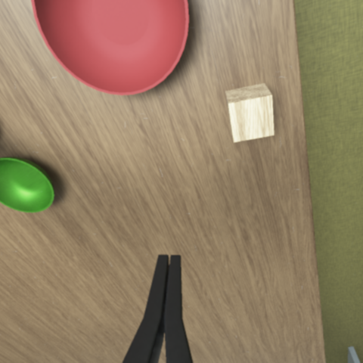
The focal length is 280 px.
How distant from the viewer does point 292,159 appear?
43.1cm

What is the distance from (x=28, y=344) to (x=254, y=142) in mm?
915

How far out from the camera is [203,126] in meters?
0.407

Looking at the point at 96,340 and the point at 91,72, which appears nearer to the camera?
the point at 91,72

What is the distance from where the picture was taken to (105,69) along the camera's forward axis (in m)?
0.348

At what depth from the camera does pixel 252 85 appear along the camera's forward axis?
36.7 cm

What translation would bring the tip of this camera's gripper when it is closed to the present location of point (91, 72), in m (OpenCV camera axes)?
(-0.105, -0.172, 0.218)

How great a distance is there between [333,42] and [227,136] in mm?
932

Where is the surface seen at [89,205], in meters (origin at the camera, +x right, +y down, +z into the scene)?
(-0.168, 0.043, 0.510)

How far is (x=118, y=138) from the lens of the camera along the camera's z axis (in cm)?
42.6

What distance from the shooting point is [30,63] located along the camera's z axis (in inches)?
14.53

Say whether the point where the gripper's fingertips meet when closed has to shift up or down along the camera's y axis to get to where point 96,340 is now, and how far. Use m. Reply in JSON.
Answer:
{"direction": "down", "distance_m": 0.431}

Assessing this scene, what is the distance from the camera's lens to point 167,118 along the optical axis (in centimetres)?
40.2

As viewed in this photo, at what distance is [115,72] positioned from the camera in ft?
1.147

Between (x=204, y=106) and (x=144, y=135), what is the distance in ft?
0.334

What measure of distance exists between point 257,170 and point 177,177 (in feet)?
0.434

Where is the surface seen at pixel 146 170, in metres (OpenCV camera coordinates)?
(-0.058, -0.018, 0.458)

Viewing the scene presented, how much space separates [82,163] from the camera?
1.499 ft

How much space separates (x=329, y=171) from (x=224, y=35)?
1.256 metres

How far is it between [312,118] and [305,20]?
0.398 meters

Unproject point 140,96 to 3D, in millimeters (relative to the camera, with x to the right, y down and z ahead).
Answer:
(-56, -119, 386)
